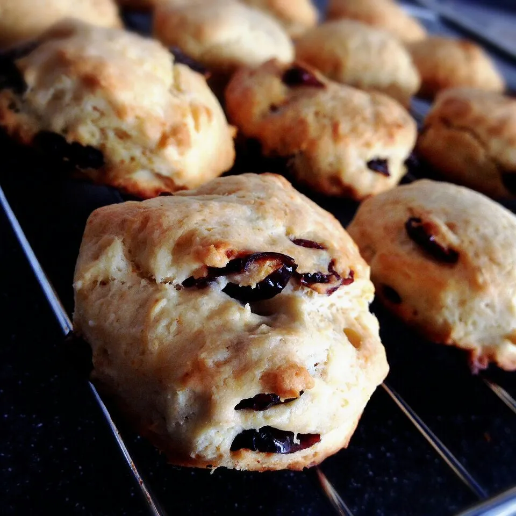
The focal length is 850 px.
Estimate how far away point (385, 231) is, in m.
0.199
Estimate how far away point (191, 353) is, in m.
0.147
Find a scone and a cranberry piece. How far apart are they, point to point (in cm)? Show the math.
Scone: at (230, 322), depth ≈ 15.1 cm
Cranberry piece: at (243, 266), depth ≈ 15.4 cm
Gap in the image plane ≈ 1.0 cm
Depth gap = 15.4 - 15.1 = 0.3 cm
Total distance = √(gap in the image plane² + depth gap²) = √(1.0² + 0.3²) = 1.0 cm
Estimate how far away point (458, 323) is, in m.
0.186
